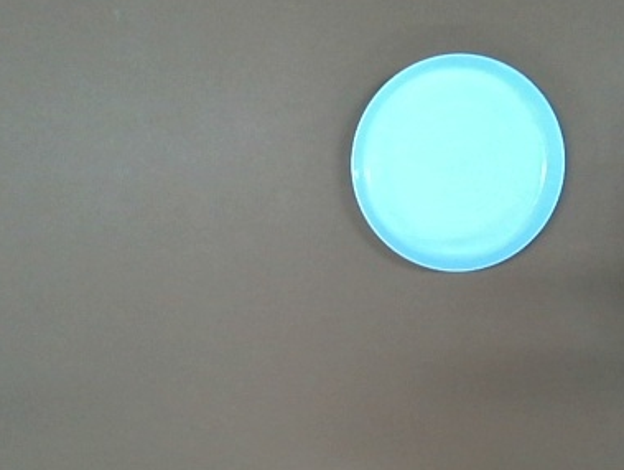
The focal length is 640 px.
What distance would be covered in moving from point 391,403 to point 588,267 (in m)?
0.22

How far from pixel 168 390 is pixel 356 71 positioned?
0.34 metres

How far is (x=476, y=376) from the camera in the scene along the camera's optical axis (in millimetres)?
579

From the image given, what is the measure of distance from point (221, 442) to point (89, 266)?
0.20 meters

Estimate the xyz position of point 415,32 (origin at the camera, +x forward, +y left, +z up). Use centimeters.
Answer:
(57.0, -9.2, 17.6)

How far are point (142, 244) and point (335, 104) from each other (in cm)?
21.7

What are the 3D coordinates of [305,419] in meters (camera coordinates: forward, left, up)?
(0.602, 0.006, -0.176)

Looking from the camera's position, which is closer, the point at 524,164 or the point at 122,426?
the point at 524,164

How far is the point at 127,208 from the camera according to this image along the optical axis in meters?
0.61

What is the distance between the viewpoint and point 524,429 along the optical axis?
0.57m

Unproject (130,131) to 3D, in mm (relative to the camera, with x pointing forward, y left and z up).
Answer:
(607, 158, 90)

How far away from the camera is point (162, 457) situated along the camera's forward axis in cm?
62.2

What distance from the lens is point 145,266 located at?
2.011ft

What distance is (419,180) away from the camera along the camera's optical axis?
22.48 inches

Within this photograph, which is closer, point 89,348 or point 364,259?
point 364,259

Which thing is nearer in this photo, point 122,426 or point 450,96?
point 450,96

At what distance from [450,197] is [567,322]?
160 millimetres

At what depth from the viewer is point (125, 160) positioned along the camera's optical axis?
61.0 cm

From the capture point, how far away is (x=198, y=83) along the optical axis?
597 millimetres

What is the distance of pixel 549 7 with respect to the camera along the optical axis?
55.3 centimetres

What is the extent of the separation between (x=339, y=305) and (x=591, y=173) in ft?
0.85
